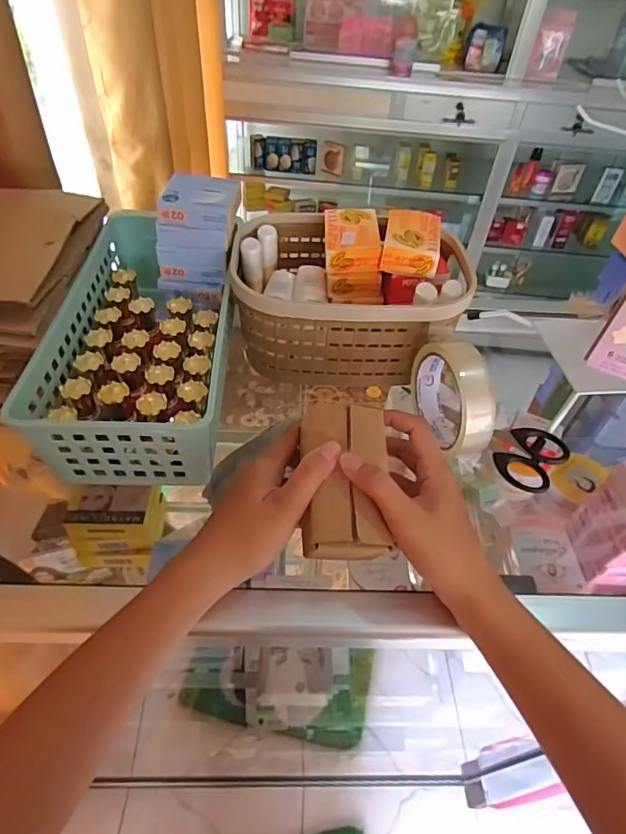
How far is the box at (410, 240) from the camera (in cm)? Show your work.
Edge pixels: (410, 210), (410, 277)
Real span ≈ 6.5 cm
Span in pixels = 277 - 210 = 67 px
Focal length ≈ 480 px
Depth = focal length * real span / span in pixels = 480 * 6.5 / 67 = 46.6 cm
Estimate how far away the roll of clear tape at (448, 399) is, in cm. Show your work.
Edge pixels: (440, 341), (467, 456)
Real span ≈ 10.0 cm
Span in pixels = sqrt((467 - 440)^2 + (456 - 341)^2) = 118 px
Depth = focal length * real span / span in pixels = 480 * 10.0 / 118 = 40.7 cm
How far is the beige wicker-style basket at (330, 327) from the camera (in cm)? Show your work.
Edge pixels: (232, 291), (475, 291)
Real span ≈ 24.2 cm
Span in pixels = 475 - 232 = 243 px
Depth = focal length * real span / span in pixels = 480 * 24.2 / 243 = 47.8 cm
